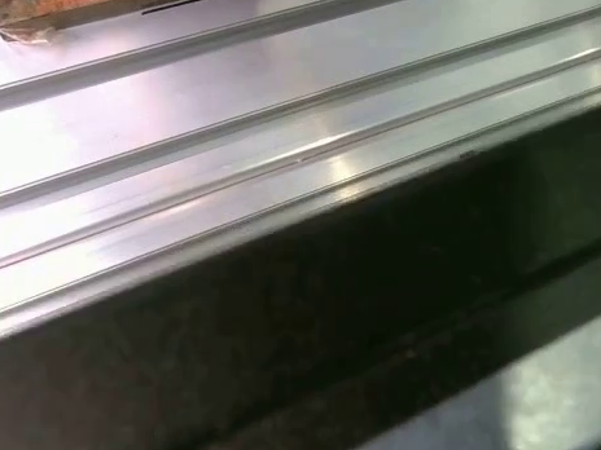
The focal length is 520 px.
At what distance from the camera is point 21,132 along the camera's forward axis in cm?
19.8

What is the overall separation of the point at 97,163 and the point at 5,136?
0.034 metres

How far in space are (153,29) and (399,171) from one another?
0.379 feet

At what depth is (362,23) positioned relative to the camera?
0.765ft

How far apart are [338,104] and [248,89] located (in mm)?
38

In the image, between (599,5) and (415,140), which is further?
(599,5)

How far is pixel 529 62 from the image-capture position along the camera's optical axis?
241mm

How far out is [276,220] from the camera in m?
0.203

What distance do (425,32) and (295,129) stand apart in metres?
0.079

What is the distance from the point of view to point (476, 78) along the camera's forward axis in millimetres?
234

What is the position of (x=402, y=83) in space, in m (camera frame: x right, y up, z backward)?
(0.045, 0.062, -0.228)

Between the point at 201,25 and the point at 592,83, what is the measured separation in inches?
7.19

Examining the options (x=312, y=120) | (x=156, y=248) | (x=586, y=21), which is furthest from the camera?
(x=586, y=21)

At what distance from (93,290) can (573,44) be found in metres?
0.242

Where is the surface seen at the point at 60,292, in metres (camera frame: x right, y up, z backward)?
(-0.084, -0.024, -0.184)

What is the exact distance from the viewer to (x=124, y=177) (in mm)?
199

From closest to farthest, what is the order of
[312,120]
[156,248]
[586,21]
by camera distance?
[156,248] < [312,120] < [586,21]

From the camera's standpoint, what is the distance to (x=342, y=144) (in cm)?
21.5

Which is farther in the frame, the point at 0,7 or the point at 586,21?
the point at 586,21

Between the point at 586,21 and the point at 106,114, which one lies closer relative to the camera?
the point at 106,114

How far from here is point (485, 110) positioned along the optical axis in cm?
22.9

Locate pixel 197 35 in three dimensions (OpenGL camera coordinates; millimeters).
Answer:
(-42, 78, -219)

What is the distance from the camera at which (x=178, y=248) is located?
194 millimetres
